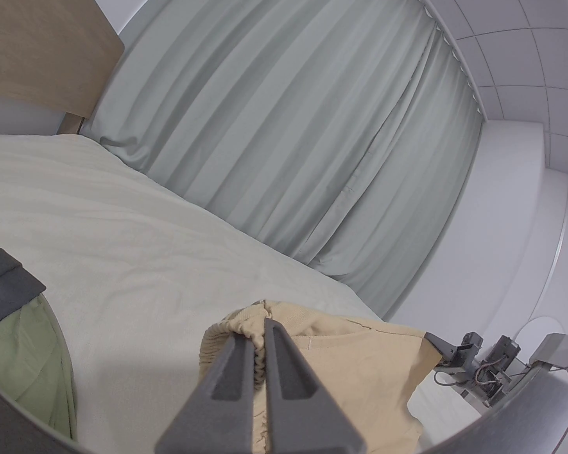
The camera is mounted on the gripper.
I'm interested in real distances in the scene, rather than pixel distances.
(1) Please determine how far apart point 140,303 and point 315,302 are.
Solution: Roughly 24.7 in
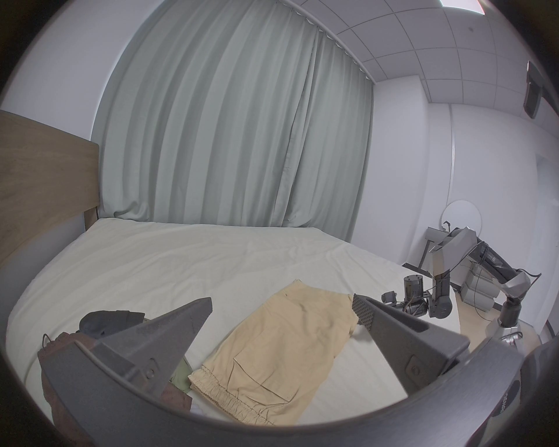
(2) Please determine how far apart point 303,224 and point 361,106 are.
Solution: Roughly 73.7 in
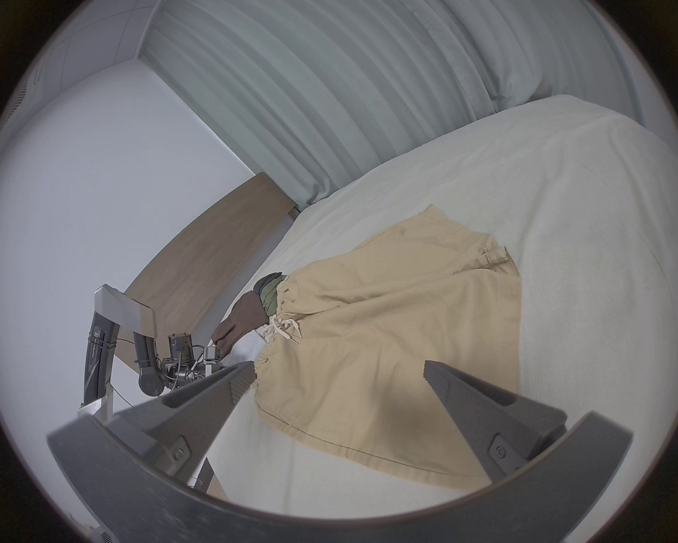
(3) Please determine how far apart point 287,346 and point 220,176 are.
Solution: Roughly 53.3 in
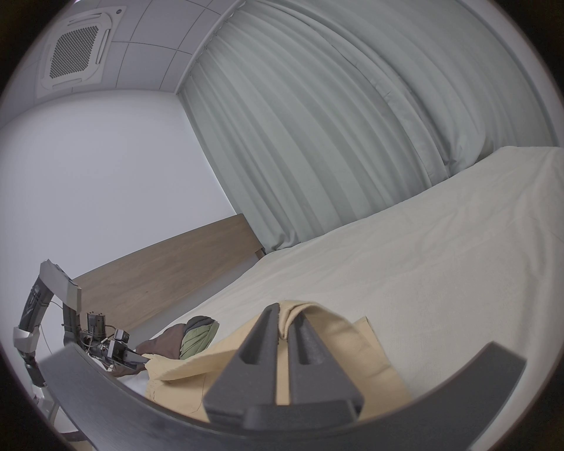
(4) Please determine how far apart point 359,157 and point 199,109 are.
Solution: Roughly 66.6 in
